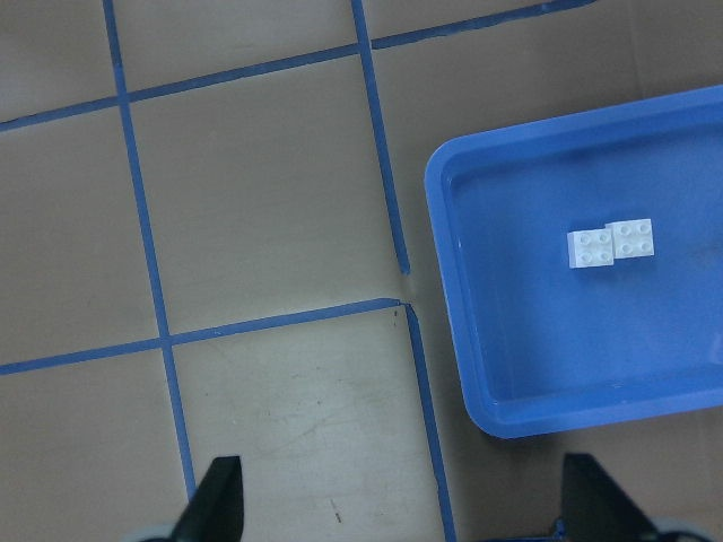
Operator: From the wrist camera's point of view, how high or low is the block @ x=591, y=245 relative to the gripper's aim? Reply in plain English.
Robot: About 5.0 centimeters up.
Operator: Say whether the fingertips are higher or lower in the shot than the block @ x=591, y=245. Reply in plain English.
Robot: The fingertips are lower in the shot.
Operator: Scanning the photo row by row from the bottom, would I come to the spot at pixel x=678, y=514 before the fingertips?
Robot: Yes.
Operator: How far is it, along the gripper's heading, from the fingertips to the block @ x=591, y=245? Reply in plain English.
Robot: Estimated 30.4 centimeters.
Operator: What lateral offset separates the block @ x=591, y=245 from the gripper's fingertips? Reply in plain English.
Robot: About 18.6 centimeters right, I think.
